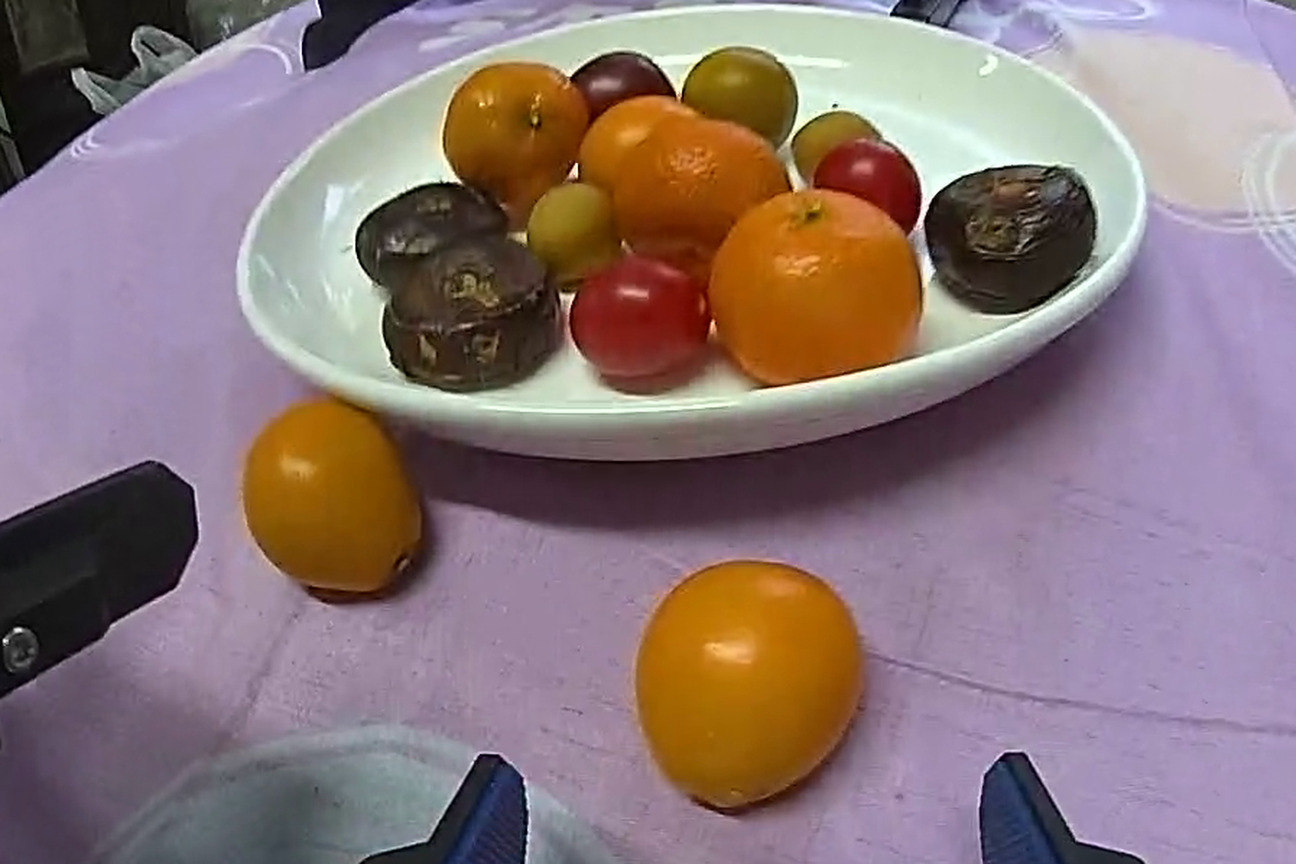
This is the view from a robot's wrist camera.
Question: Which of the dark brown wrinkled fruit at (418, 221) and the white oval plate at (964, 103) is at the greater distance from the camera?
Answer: The white oval plate.

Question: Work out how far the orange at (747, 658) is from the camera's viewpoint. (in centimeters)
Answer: About 13.0 centimeters.

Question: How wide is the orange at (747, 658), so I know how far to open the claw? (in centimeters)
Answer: About 3.5 centimeters.

